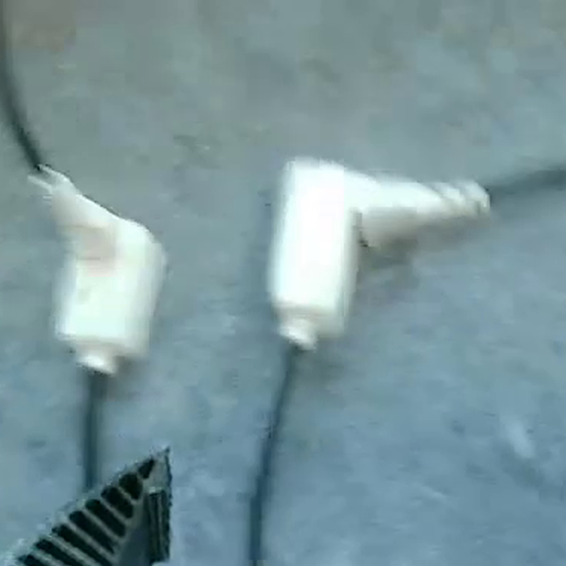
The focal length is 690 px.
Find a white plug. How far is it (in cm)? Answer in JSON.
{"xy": [338, 209], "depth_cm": 21.3}
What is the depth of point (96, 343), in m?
0.245
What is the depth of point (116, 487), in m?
0.120
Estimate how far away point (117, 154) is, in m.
0.293
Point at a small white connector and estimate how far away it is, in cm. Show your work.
Position in the image: (114, 262)
Opposite edges: (63, 274), (164, 259)
Span in pixels = sqrt((164 - 63)^2 + (274 - 259)^2) = 102 px
Physical span: about 4.0 cm
Depth = focal length * physical span / span in pixels = 690 * 4.0 / 102 = 27.1 cm
